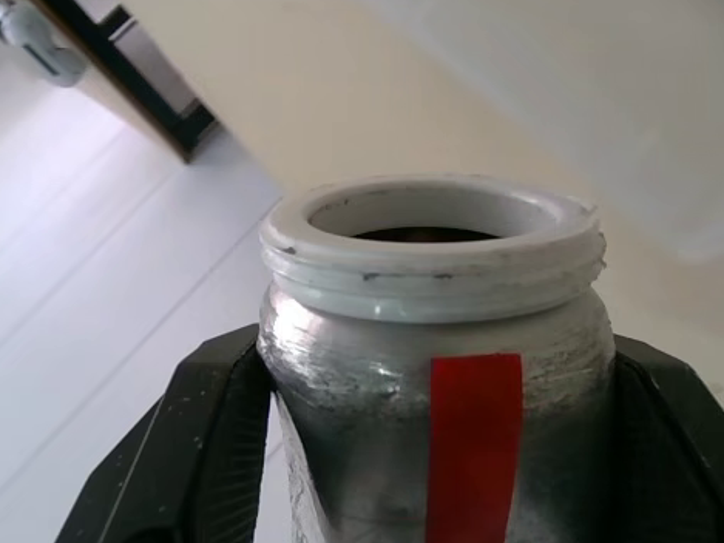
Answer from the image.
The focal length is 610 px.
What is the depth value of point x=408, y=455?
I'd estimate 68 mm.
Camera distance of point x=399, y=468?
The camera is 68 mm from point x=399, y=468.
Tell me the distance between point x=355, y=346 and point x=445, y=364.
Just about 10 mm.
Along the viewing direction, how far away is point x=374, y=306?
Somewhere near 67 mm.
